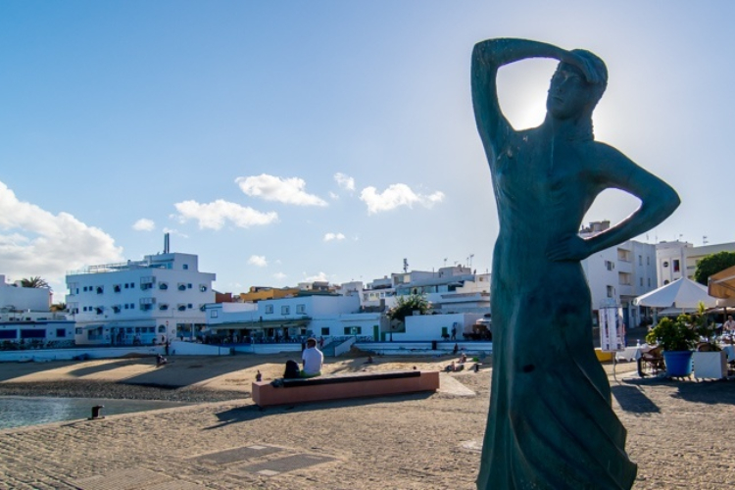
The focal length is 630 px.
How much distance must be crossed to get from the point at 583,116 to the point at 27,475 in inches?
265

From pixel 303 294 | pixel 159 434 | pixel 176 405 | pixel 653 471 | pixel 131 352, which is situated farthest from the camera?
pixel 303 294

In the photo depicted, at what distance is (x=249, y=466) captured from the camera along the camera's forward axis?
679cm

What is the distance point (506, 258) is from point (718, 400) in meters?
9.52

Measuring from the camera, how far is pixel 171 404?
21359mm

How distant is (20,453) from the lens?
816 cm

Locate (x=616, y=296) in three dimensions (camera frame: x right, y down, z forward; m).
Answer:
(20.11, 4.15, 50.97)

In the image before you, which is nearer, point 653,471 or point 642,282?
point 653,471

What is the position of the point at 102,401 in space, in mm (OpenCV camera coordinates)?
(-10183, 6004, 24281)

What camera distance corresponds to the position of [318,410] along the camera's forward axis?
11320mm

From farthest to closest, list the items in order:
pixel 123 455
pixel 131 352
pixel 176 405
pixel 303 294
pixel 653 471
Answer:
pixel 303 294
pixel 131 352
pixel 176 405
pixel 123 455
pixel 653 471

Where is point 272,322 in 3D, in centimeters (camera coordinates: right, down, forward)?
(-809, 667, 5409)

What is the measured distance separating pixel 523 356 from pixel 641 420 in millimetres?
7088

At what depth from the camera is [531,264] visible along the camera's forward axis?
298 centimetres

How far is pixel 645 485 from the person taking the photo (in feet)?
18.0

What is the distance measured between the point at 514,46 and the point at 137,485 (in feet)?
17.4

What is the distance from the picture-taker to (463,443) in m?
7.75

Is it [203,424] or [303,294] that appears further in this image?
[303,294]

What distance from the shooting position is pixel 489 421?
3.24 metres

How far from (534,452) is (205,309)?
62717 mm

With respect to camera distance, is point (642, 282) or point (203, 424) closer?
point (203, 424)

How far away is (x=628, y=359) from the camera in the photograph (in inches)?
785

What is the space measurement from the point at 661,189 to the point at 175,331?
62.4 meters
